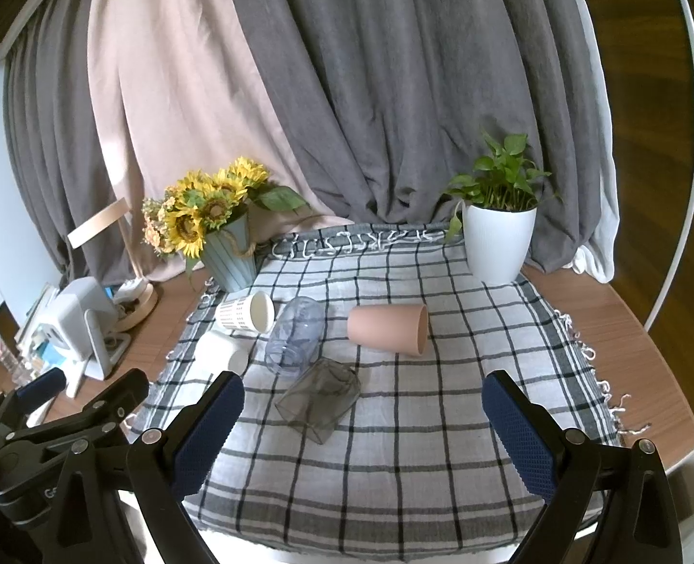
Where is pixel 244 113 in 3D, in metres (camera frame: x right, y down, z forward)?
(-0.222, -0.356, 0.531)

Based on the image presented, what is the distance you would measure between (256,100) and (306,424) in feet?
2.125

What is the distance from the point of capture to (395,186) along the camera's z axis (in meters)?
0.611

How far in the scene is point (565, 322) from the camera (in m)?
0.384

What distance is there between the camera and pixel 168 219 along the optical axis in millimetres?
452

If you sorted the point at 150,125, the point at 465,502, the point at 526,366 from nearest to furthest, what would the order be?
the point at 465,502 → the point at 526,366 → the point at 150,125

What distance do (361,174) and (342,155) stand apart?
2.47 inches

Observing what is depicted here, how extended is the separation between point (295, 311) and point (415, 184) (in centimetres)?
34.4

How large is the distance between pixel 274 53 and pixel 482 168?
0.458m

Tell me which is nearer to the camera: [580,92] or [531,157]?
[580,92]

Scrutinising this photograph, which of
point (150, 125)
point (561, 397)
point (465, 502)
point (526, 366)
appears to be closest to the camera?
point (465, 502)

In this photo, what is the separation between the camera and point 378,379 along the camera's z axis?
38.8cm

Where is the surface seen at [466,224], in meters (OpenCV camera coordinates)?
(0.206, -0.102, 0.481)

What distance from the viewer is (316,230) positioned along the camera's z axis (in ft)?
2.334

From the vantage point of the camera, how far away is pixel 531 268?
532mm

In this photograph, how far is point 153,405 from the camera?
1.289 feet

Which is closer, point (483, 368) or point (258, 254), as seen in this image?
point (483, 368)

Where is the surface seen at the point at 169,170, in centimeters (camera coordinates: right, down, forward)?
(-42.4, -26.5, 57.9)

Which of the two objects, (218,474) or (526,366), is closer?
(218,474)

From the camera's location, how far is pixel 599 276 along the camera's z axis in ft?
1.493

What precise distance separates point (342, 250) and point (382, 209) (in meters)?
0.134

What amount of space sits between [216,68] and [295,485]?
732 mm

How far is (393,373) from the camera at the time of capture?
1.287 ft
